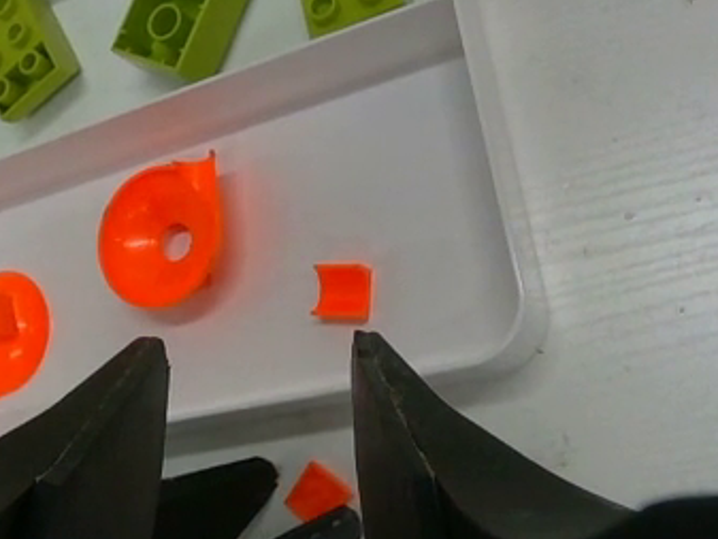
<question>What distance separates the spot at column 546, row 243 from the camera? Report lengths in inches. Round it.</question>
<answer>It's 10 in away.</answer>
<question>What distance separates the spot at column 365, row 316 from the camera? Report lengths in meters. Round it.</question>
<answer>It's 0.26 m away.</answer>
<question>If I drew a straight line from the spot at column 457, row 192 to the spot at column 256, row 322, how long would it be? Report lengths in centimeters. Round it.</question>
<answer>I'd say 8 cm.</answer>
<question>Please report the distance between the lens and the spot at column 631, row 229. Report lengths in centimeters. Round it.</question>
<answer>That's 24 cm.</answer>
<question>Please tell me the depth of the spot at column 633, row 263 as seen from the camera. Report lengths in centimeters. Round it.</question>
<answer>24 cm, roughly.</answer>
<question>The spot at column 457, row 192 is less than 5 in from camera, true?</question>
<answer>no</answer>
